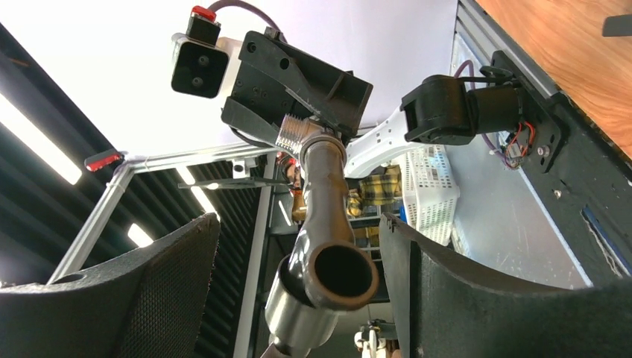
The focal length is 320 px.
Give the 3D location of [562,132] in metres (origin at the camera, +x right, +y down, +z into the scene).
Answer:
(0.270, -0.048, 0.343)

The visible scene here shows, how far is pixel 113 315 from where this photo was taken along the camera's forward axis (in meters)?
0.07

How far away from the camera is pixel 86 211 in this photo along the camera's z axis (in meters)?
2.11

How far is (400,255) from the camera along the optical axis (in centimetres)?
11.1

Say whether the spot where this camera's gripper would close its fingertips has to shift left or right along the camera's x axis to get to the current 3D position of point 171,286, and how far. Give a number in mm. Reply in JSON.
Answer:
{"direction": "left", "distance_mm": 37}

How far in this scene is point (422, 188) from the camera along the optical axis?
759mm

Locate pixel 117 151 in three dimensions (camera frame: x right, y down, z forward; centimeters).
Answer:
(-57.4, -7.7, 93.3)

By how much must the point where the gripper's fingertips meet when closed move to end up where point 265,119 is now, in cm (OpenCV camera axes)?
(-2.9, -6.2, 8.8)

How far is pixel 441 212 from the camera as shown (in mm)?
798

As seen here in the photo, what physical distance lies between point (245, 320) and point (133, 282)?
174.37 inches

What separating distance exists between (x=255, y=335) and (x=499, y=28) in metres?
4.36

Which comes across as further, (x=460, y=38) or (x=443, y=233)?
(x=443, y=233)

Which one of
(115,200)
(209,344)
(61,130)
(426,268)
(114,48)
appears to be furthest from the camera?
(209,344)

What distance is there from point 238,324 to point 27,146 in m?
3.15

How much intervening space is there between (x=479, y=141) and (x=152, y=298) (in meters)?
0.64

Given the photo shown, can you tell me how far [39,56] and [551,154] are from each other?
0.98m

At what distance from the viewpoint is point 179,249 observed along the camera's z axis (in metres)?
0.10

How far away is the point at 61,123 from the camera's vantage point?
2009 mm

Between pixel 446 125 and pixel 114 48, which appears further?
pixel 114 48

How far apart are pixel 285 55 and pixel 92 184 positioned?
2.44m

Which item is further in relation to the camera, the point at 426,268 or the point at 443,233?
the point at 443,233

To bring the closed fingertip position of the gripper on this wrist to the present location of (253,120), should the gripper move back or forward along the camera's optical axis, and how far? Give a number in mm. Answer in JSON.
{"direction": "forward", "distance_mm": 93}

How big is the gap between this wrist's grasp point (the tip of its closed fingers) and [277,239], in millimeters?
4810

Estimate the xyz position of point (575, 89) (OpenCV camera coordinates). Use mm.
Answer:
(269, -90, 325)

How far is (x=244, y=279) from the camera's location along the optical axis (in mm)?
4295

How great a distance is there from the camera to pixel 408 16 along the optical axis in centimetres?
64.5

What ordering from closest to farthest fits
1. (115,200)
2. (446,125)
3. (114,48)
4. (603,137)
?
(603,137)
(446,125)
(114,48)
(115,200)
